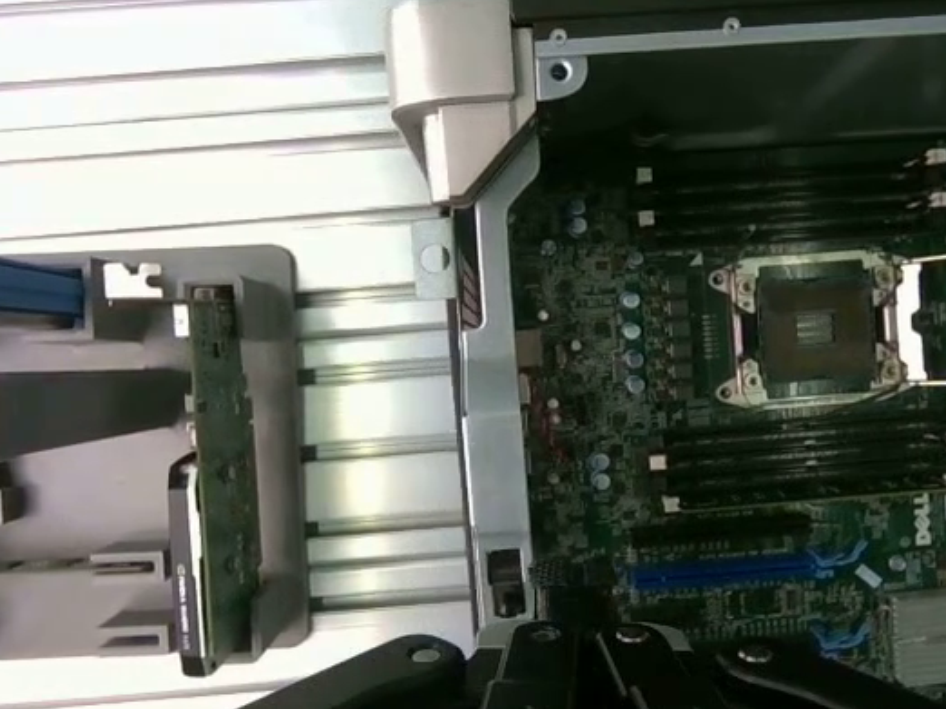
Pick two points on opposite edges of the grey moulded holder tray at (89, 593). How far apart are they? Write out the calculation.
Physical span ~ 19.8 cm
Edge pixels: (132, 252), (132, 651)
Span in the image = 651 - 252 = 399 px
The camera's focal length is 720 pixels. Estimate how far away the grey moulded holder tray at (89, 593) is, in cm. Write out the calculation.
Distance from the camera = focal length * physical span / span in the image = 720 * 19.8 / 399 = 35.7 cm
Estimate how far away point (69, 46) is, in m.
0.36
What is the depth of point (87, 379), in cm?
28.4
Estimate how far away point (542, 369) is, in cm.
35.1
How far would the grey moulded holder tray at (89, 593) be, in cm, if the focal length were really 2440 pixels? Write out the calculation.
Distance from the camera = focal length * physical span / span in the image = 2440 * 19.8 / 399 = 121.1 cm
